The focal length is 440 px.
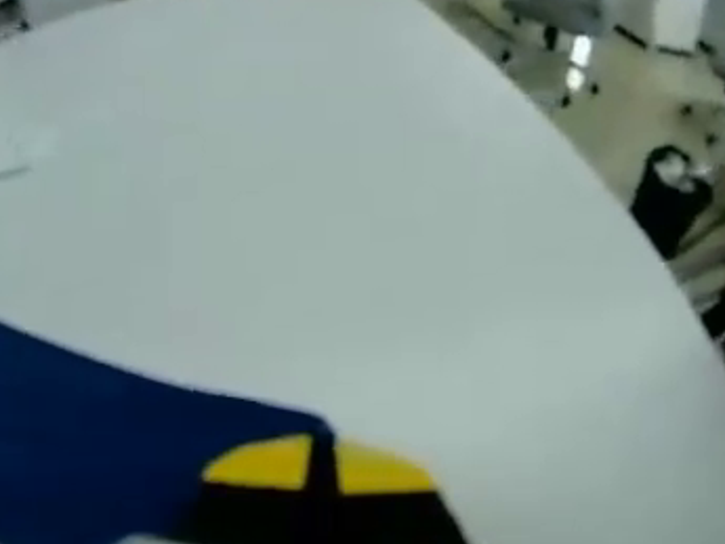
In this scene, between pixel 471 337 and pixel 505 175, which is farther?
pixel 505 175

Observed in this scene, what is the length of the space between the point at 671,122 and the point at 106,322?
2.685 metres

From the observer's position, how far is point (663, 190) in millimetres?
1116

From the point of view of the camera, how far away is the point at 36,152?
1.043 ft

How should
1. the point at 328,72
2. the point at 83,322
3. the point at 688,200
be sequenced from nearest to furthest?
the point at 83,322, the point at 328,72, the point at 688,200

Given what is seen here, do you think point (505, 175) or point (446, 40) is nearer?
point (505, 175)

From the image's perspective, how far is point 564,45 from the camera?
241.7 cm

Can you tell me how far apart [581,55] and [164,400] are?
10.075 feet

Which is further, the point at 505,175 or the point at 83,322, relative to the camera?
the point at 505,175

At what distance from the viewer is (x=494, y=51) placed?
2.191 meters

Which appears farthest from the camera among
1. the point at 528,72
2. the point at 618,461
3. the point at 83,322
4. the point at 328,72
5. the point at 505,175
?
the point at 528,72

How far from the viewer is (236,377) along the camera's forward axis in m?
0.194

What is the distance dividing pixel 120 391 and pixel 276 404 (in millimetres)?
76

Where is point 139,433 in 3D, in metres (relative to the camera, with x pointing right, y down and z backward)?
(-0.096, 0.074, -0.167)

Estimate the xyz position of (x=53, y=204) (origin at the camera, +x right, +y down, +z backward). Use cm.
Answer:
(-23.2, -4.7, -27.0)

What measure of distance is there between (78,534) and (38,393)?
8.3cm

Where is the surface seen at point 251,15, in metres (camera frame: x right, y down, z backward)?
(-0.151, -0.361, -0.530)

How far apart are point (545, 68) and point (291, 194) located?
248.3cm

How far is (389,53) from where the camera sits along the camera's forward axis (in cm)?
42.7

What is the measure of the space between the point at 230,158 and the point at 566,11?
2.046 m

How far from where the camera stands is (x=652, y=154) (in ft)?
3.824

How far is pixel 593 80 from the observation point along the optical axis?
2164 millimetres

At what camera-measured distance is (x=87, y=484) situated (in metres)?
0.146
